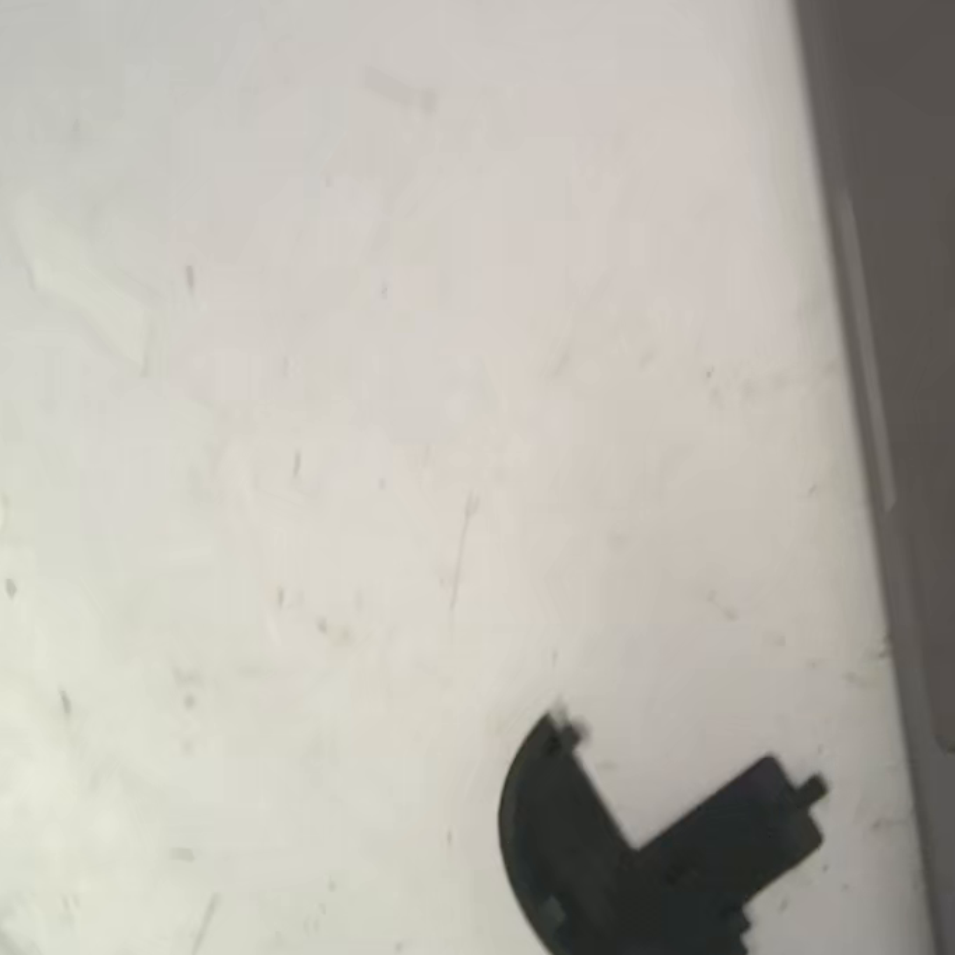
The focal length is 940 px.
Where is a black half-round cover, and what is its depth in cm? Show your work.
Position in the image: (627, 891)
Endpoints: (500, 840), (759, 893)
Size in pixels = sqrt((759 - 500)^2 + (893 - 840)^2) = 264 px
Actual size: about 5.0 cm
Distance = focal length * actual size / size in pixels = 940 * 5.0 / 264 = 17.8 cm
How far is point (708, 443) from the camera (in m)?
0.175
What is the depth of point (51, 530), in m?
0.162
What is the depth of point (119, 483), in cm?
16.4
